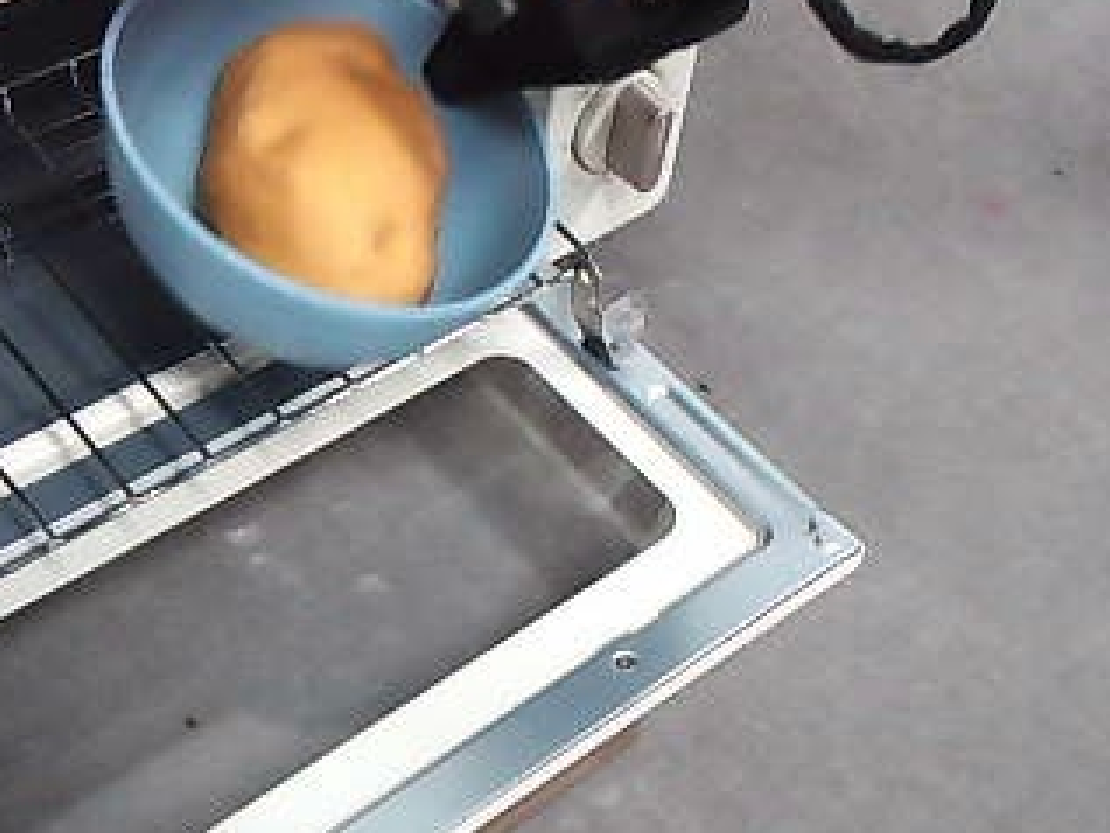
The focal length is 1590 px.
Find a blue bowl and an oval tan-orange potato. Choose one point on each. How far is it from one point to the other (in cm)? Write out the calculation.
Blue bowl: at (204, 8), depth ≈ 42.3 cm
Oval tan-orange potato: at (327, 159), depth ≈ 40.9 cm
Gap in the image plane ≈ 5.6 cm
Depth gap = 42.3 - 40.9 = 1.4 cm
Distance = √(gap in the image plane² + depth gap²) = √(5.6² + 1.4²) = 5.8 cm
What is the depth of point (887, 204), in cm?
62.4
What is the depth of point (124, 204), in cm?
40.8
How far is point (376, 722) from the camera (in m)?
0.431
